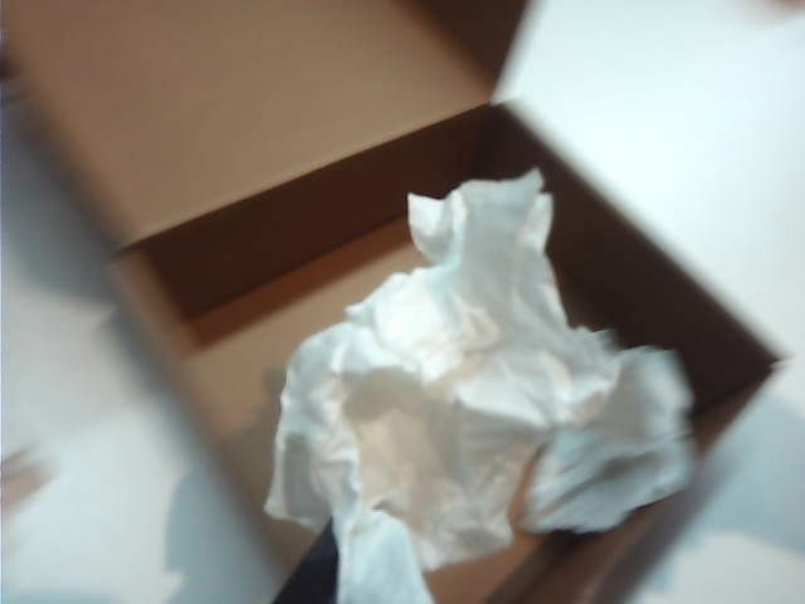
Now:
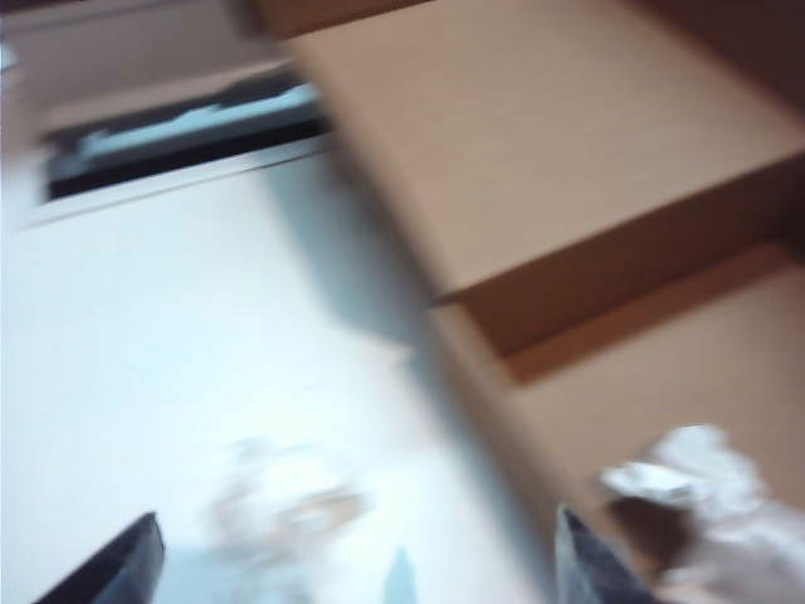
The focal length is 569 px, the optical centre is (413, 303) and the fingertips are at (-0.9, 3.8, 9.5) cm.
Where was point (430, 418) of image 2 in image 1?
[131, 376]
